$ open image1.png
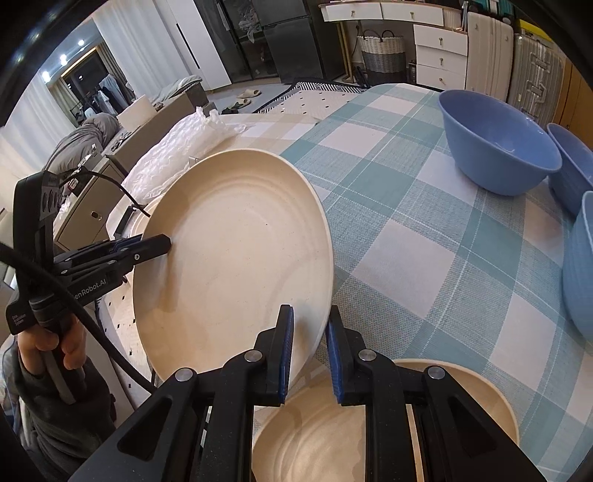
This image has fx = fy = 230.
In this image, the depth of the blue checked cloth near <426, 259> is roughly 19 cm.
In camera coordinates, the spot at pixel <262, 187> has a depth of 15 cm.
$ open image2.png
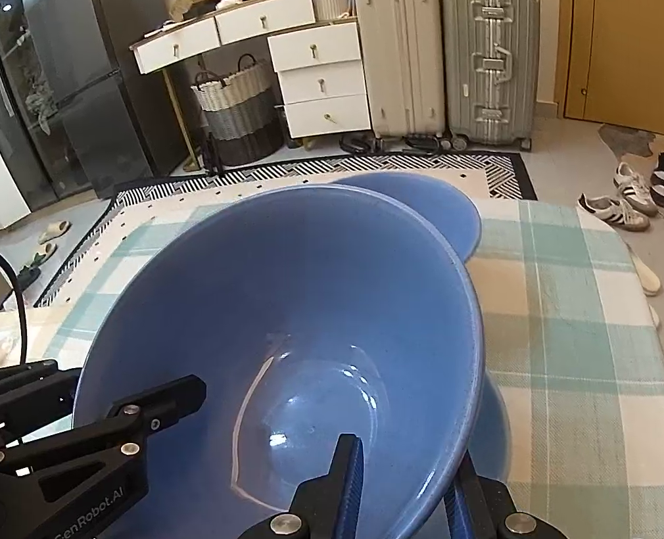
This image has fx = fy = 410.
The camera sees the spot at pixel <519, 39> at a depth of 140 cm.
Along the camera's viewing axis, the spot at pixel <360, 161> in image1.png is 27 cm out.
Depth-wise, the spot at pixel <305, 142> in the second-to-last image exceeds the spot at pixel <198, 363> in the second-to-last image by 17 cm.
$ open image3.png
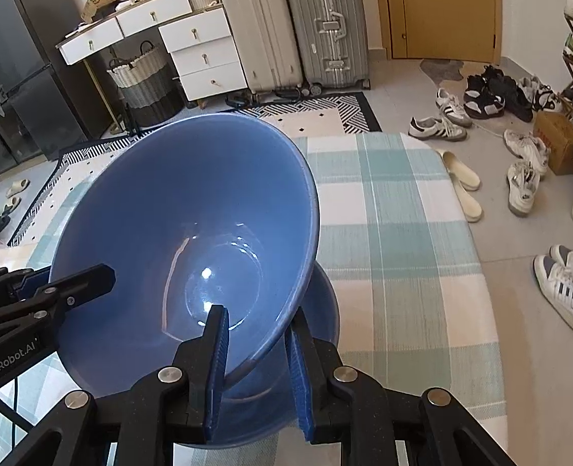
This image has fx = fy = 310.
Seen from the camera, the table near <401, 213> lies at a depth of 42 cm.
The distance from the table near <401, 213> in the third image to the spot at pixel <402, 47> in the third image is 242 cm.
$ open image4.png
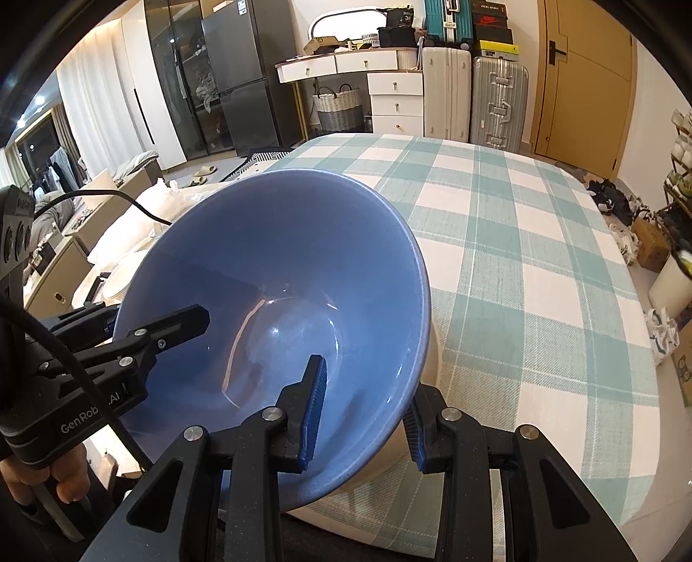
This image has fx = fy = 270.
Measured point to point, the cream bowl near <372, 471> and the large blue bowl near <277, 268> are 17 cm apart.
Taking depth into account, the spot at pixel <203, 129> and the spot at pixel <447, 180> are 327 cm apart.
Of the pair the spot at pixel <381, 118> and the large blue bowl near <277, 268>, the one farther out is the spot at pixel <381, 118>.
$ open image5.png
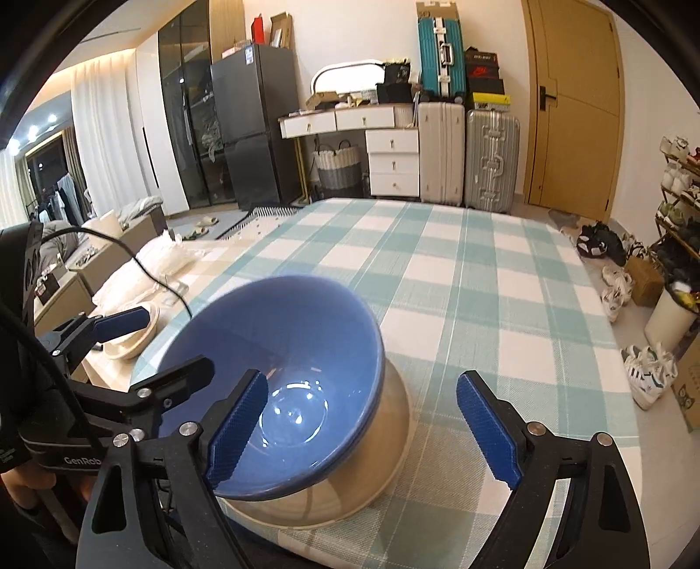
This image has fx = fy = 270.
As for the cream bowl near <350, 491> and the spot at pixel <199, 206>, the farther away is the spot at pixel <199, 206>.
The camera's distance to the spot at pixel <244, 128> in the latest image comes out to 205 cm.
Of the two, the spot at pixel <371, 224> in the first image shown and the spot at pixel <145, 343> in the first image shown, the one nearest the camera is the spot at pixel <145, 343> in the first image shown.
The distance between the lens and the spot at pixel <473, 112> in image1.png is 22 cm.
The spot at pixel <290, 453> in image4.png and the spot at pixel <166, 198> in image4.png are 92 cm apart.
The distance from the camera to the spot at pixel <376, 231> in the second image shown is 18 cm.
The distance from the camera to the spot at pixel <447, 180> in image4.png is 43 cm.
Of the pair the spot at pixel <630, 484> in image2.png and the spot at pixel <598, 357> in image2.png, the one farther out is the spot at pixel <598, 357> in image2.png.
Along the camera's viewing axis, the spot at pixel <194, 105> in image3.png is 205 cm out.
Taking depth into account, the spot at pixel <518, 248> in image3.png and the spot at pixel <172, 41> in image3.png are 205 cm apart.
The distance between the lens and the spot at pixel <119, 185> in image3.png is 20 cm.
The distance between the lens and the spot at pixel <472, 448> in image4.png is 6 cm.
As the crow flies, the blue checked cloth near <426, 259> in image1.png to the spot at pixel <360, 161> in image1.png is 15 cm.
